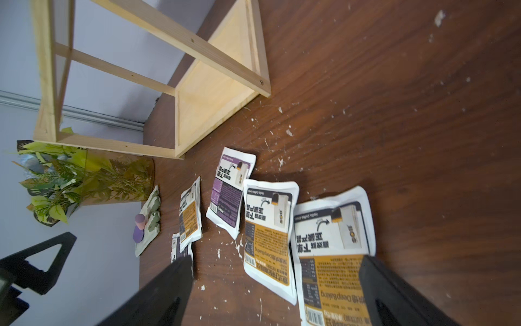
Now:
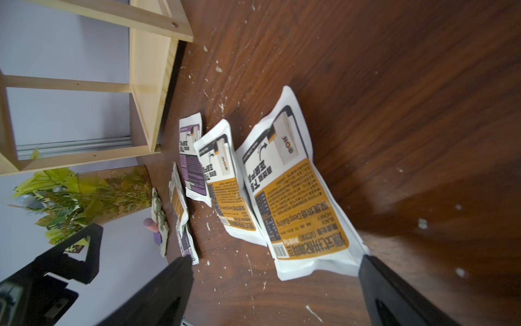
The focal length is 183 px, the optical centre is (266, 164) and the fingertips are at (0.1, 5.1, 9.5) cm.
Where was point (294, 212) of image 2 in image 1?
[344, 293]
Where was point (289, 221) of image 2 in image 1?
[336, 298]
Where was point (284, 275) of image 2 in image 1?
out of view
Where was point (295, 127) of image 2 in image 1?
[362, 223]
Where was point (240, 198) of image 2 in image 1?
[285, 253]
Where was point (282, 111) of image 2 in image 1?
[351, 203]
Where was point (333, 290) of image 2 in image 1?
out of view
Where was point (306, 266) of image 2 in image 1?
out of view
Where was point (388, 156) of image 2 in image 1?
[438, 279]
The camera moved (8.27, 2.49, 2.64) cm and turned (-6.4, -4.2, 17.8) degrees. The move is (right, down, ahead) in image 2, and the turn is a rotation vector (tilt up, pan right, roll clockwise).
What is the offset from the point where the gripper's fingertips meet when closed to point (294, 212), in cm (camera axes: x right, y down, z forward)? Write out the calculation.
Match in image 1: (344, 293)
Lens distortion: small
Corrected for the turn = (344, 293) rotated by (6.4, 4.2, -17.8) degrees = (387, 239)
Parallax in x = 387 − 294 = 93 px
Pixels from centre = 387 − 266 = 121 px
Depth = (focal length × move right − pixels from centre × move ahead) ÷ parallax = (183 × 8.27 − 121 × 2.64) ÷ 93 = (1513.41 − 319.44) ÷ 93 = 1193.97 ÷ 93 = 12.8 cm
Right of the camera ≈ 1.9 cm
Down from the camera ≈ 3.1 cm
From the fingertips = (right, down, depth) − fingertips = (1.9, 3.1, 12.8) − (0.1, 5.1, 9.5) = (1.8, -2.0, 3.3) cm
Between the fingers? no
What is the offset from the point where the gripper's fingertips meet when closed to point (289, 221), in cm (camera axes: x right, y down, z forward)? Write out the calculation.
Match in image 1: (336, 298)
Lens distortion: small
Corrected for the turn = (336, 298) rotated by (6.4, 4.2, -17.8) degrees = (381, 245)
Parallax in x = 381 − 289 = 92 px
Pixels from centre = 381 − 266 = 115 px
Depth = (focal length × move right − pixels from centre × move ahead) ÷ parallax = (183 × 8.27 − 115 × 2.64) ÷ 92 = (1513.41 − 303.6) ÷ 92 = 1209.81 ÷ 92 = 13.2 cm
Right of the camera ≈ 1.6 cm
Down from the camera ≈ 3.9 cm
From the fingertips = (right, down, depth) − fingertips = (1.6, 3.9, 13.2) − (0.1, 5.1, 9.5) = (1.5, -1.2, 3.7) cm
Between the fingers? no
